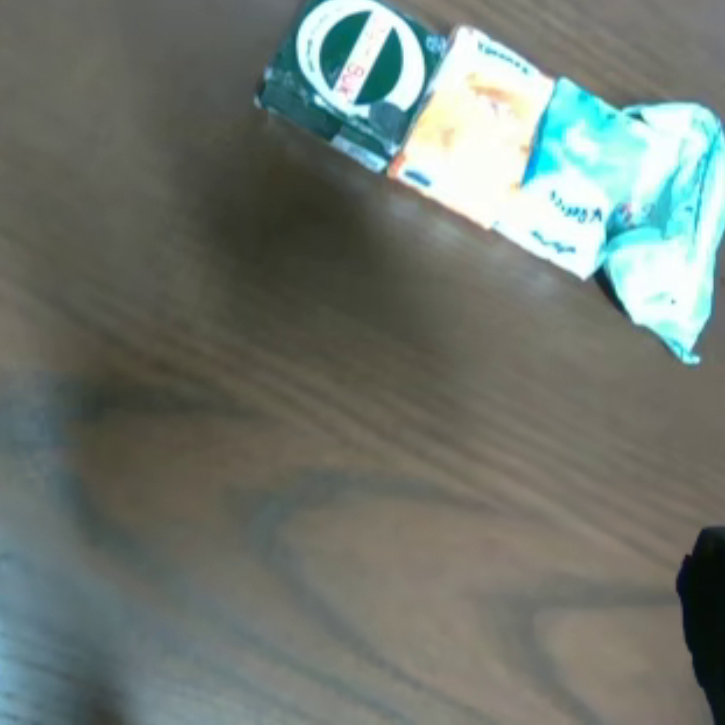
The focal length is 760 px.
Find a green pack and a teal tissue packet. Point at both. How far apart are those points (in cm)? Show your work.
Green pack: pixel (348, 73), depth ≈ 30.5 cm
Teal tissue packet: pixel (618, 208), depth ≈ 32.1 cm
Difference across the image ≈ 12.7 cm
Depth difference = 32.1 − 30.5 = 1.6 cm
Distance = √(difference across the image² + depth difference²) = √(12.7² + 1.6²) = 12.8 cm
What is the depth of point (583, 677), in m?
0.29
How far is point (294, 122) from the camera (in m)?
0.32
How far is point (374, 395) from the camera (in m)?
0.30
